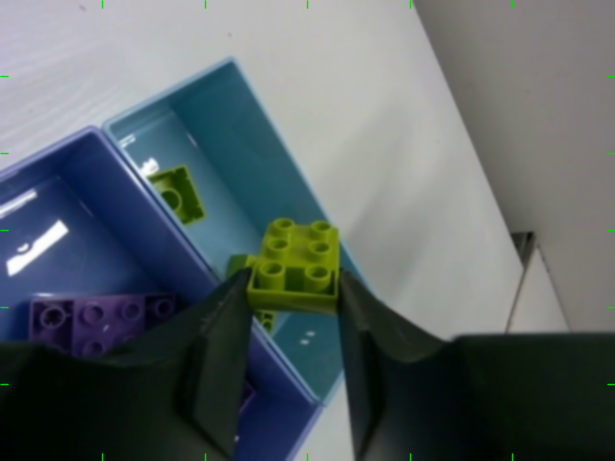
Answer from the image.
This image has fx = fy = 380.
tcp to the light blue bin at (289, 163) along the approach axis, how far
0.074 m
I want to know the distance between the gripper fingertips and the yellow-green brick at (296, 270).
0.009 m
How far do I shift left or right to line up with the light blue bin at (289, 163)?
left 0.004 m
